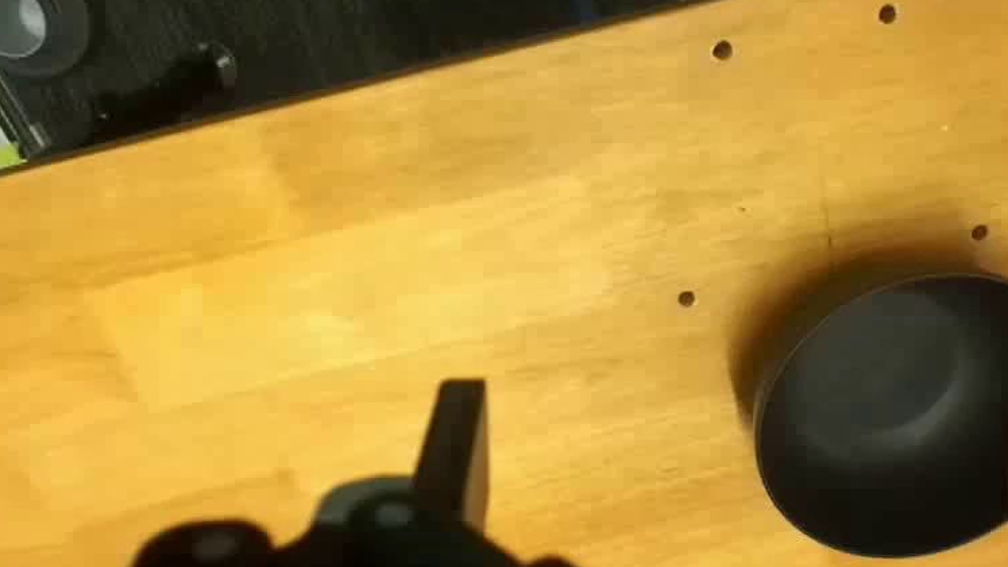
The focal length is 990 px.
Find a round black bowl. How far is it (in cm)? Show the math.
Pixel: (908, 363)
Edge pixels: (921, 277), (921, 554)
Apparent size = 554 − 277 = 277 px
Real size ≈ 15.6 cm
Distance = focal length × real size ÷ apparent size = 990 × 15.6 ÷ 277 = 55.8 cm
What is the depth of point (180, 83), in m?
1.197
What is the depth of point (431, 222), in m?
0.512
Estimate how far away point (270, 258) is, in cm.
51.7
